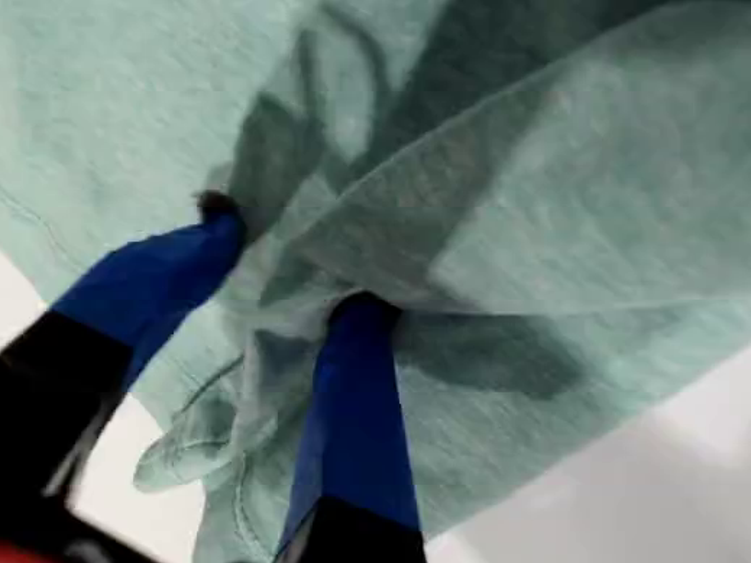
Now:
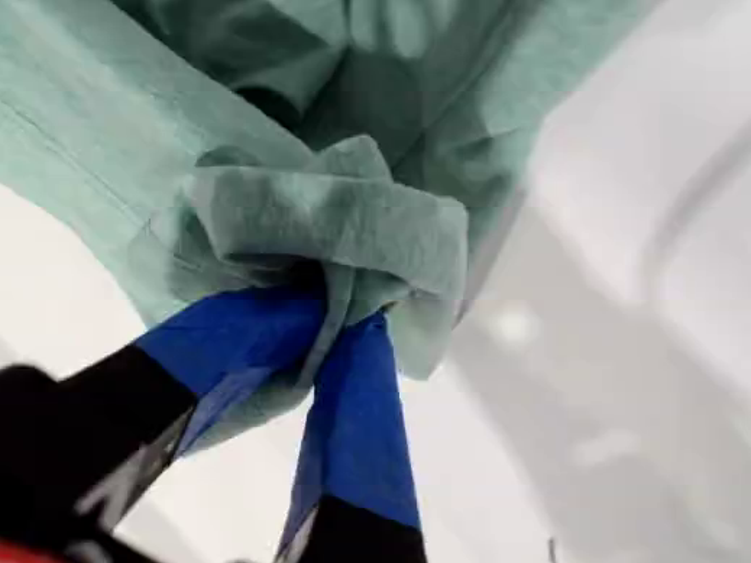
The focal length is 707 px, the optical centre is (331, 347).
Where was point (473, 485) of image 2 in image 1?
out of view
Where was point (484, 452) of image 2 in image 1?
out of view
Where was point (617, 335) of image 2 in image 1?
out of view
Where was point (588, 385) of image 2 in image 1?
out of view
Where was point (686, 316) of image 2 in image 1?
out of view
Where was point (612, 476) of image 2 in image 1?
out of view
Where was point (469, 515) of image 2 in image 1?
out of view
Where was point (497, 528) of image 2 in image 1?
out of view
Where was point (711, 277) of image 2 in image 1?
out of view
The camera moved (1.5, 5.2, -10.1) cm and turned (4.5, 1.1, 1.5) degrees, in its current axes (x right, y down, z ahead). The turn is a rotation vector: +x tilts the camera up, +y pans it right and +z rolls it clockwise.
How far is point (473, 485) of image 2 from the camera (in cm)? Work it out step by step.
Same point in image 1: out of view, so can't triangulate
Estimated depth ≈ 24.6 cm
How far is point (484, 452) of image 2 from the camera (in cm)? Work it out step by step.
Same point in image 1: out of view, so can't triangulate
Estimated depth ≈ 23.9 cm
